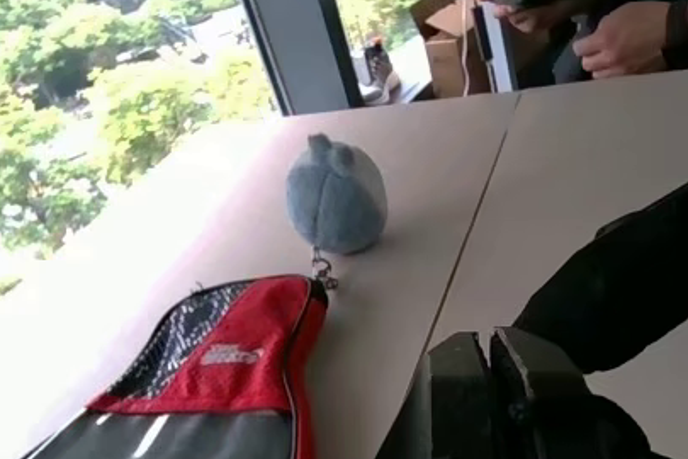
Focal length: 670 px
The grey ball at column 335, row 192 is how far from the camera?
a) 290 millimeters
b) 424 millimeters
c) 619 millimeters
b
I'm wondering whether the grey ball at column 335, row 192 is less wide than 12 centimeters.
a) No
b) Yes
b
